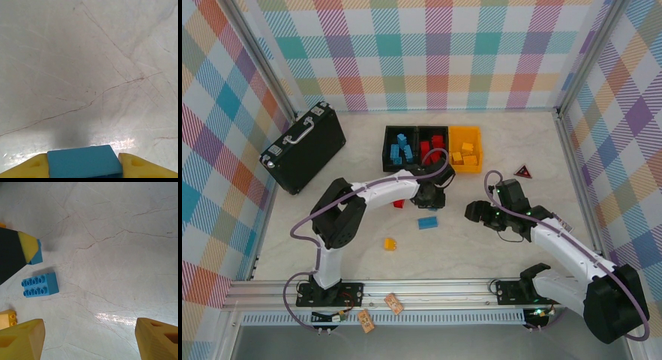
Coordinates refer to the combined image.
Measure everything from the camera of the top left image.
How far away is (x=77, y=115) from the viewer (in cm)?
11.9

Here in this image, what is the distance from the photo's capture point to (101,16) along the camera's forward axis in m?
0.11

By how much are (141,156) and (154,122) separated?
26 millimetres

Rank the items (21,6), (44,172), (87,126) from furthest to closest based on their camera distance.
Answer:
1. (87,126)
2. (21,6)
3. (44,172)

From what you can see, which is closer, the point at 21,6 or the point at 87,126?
the point at 21,6

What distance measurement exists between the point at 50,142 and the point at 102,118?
3.6 cm

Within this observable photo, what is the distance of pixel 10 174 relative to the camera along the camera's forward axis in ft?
0.23

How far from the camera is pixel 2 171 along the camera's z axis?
117 millimetres

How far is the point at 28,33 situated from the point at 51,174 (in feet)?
0.24

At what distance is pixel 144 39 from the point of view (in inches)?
4.61

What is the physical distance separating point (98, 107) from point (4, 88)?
2.28 inches

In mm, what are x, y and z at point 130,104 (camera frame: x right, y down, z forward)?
(27, 10, 124)

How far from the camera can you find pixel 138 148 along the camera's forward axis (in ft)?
0.43

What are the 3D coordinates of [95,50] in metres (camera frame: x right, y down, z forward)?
(0.004, -0.023, 0.113)

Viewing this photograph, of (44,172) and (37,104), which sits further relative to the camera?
(37,104)

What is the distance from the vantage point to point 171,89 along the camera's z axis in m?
0.13

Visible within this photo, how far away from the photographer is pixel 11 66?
106mm

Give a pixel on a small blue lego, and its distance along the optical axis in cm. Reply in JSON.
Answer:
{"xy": [83, 165], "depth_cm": 7.9}
